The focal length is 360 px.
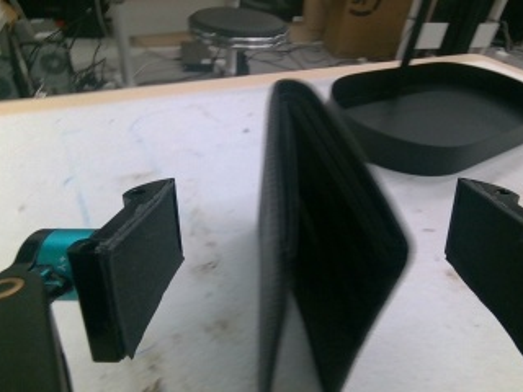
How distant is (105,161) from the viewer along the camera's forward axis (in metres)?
0.278

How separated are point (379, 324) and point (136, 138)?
0.239 meters

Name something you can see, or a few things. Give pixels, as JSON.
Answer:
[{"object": "wallet", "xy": [329, 237]}]

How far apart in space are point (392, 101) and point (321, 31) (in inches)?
103.30

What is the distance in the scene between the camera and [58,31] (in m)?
1.447

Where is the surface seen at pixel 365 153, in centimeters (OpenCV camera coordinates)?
(9.0, -3.7, 30.2)

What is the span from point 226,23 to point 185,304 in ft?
3.457

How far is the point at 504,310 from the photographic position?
79mm

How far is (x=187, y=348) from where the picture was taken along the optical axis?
0.167 meters

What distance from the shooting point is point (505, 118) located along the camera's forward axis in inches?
16.28

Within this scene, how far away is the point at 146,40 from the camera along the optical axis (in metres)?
2.238

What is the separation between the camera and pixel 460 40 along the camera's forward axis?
169.3 cm

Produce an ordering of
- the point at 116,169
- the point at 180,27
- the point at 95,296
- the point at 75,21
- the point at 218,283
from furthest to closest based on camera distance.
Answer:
the point at 75,21 → the point at 180,27 → the point at 116,169 → the point at 218,283 → the point at 95,296

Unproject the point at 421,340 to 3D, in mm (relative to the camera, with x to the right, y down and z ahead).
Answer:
(82, 75, 177)

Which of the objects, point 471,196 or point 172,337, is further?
point 172,337

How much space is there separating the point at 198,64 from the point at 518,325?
7.487 feet

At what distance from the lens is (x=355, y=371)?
163 mm

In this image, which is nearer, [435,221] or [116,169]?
[435,221]
